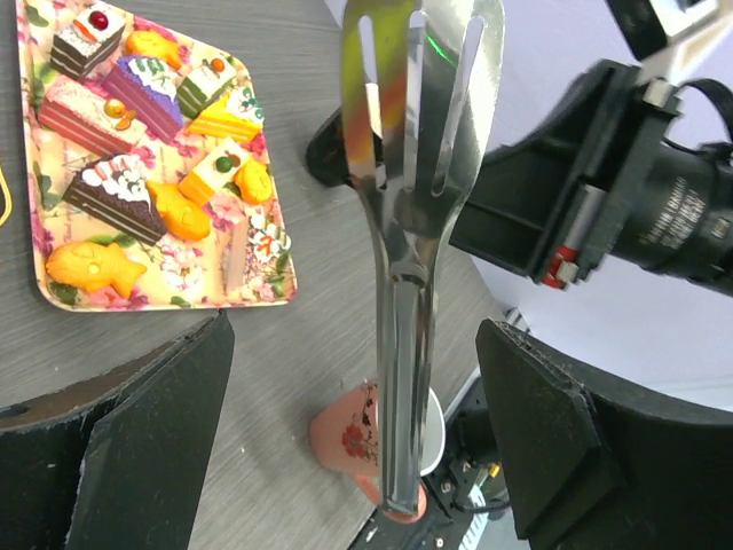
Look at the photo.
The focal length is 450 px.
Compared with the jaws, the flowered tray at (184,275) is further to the left in the image.
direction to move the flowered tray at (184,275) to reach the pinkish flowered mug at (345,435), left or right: right
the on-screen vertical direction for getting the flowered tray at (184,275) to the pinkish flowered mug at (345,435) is down
